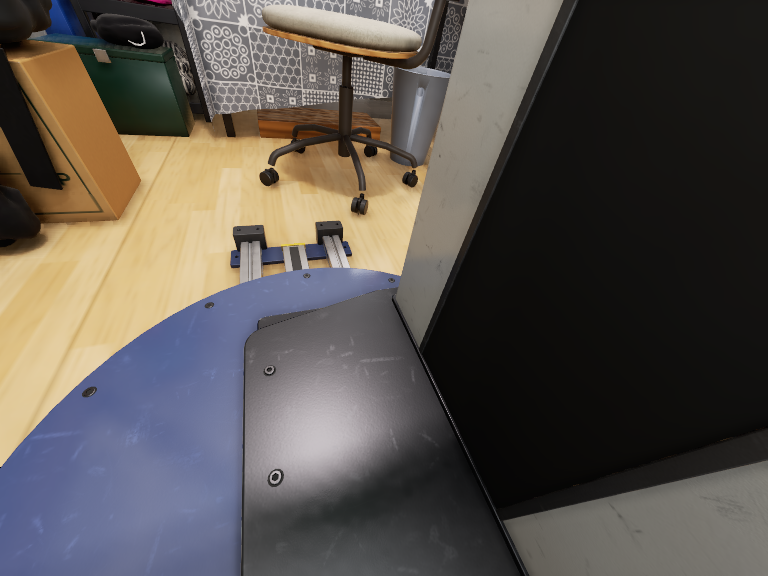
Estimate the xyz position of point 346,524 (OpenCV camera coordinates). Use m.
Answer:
(-0.022, 0.141, 0.161)

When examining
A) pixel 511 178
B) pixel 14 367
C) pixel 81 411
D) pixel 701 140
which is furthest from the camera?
pixel 14 367

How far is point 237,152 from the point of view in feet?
3.700

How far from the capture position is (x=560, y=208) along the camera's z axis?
0.351 feet

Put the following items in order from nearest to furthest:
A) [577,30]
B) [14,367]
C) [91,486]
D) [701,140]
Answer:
[701,140] < [577,30] < [91,486] < [14,367]

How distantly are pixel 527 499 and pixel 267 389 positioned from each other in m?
0.184

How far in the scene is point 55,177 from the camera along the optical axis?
604 millimetres

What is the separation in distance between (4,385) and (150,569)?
52.1cm

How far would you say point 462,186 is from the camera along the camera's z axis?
0.531 feet

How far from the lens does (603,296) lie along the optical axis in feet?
0.317

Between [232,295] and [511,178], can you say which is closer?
[511,178]

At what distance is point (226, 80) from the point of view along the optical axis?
1.062 metres

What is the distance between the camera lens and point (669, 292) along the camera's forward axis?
0.261 ft

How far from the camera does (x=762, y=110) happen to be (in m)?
0.060

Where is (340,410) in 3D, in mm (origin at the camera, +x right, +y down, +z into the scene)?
(-33, 94, 207)

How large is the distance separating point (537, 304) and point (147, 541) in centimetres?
25.2

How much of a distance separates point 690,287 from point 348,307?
24.0 centimetres

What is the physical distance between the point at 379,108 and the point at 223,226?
59.53 inches

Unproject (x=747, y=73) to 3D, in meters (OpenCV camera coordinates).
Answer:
(0.083, -0.049, 0.062)

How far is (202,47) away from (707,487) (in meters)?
1.502

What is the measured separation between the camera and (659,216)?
0.079 m

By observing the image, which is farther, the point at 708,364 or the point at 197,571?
the point at 197,571

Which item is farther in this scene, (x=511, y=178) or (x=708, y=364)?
(x=511, y=178)
